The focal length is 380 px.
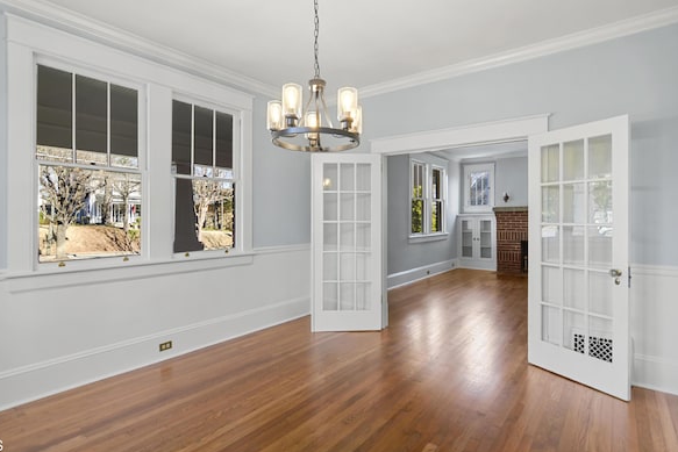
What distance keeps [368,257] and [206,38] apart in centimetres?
285

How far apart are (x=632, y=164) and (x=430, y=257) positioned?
5.50m

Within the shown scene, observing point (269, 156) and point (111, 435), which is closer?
point (111, 435)

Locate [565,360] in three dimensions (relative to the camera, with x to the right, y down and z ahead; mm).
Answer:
(1875, 1115, 3201)

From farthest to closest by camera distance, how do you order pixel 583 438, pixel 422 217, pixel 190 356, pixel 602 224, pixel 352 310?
pixel 422 217 → pixel 352 310 → pixel 190 356 → pixel 602 224 → pixel 583 438

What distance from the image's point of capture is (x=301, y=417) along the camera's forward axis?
102 inches

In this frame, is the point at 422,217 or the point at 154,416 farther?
the point at 422,217

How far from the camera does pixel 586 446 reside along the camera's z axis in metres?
2.27

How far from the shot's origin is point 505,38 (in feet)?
11.2

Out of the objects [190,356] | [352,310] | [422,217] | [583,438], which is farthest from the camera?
[422,217]

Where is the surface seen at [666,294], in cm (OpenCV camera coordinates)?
(257, 54, 303)

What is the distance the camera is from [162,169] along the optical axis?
3.63 m

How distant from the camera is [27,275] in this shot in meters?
2.82

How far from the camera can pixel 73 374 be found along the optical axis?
3049 millimetres

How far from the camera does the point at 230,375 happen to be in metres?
3.27

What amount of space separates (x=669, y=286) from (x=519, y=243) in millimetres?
5837

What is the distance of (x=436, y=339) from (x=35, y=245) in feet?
12.3

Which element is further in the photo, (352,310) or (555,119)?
(352,310)

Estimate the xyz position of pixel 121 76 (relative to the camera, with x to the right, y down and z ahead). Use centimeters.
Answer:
(-191, -132, 334)

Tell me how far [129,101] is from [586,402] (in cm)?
445

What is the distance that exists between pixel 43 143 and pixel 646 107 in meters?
4.78

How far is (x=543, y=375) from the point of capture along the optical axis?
3231mm

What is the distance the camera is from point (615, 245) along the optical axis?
114 inches
